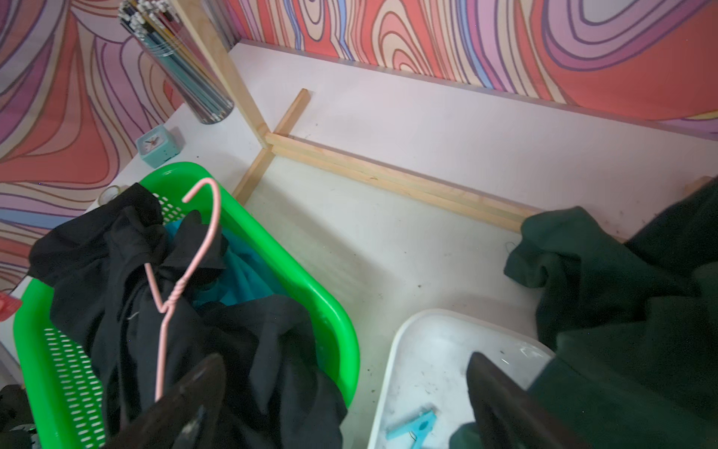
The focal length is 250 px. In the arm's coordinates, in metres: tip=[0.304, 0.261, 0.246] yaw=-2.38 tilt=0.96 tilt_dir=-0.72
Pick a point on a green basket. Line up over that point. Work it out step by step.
Green basket: at (63, 385)
Spot straight below the gripper: (376, 369)
Offset right in the image: about -0.324 m
Offset up in the image: about -0.018 m
Image right, in the arm's axes = (cos(yaw), sin(yaw)) = (cos(-2.38), sin(-2.38)) = (-0.724, -0.690)
Image up, in the arm's axes = (-sin(yaw), cos(yaw)) = (0.690, -0.724)
Move = offset right * image right + offset up * image up = -0.324 * (-0.724, -0.690) + (-0.018) * (0.690, -0.724) = (0.222, 0.237) m
Target = tip + move = (0.304, 0.261) + (0.222, 0.237) = (0.526, 0.498) m
Distance to move = sqrt(0.222^2 + 0.237^2) = 0.325 m
Lined up before the move (within 0.02 m)? 0.325 >= 0.02, so no
